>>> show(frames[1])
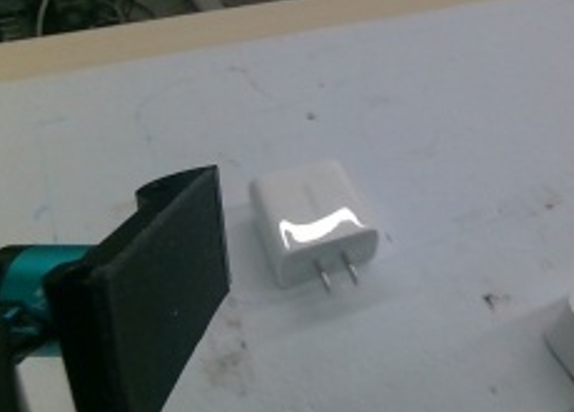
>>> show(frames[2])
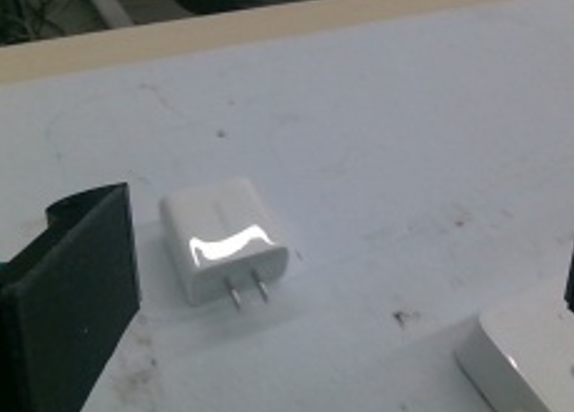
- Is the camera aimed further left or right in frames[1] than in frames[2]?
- Left.
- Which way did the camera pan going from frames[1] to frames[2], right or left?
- Right.
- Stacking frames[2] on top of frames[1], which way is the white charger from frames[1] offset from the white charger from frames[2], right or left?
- Right.
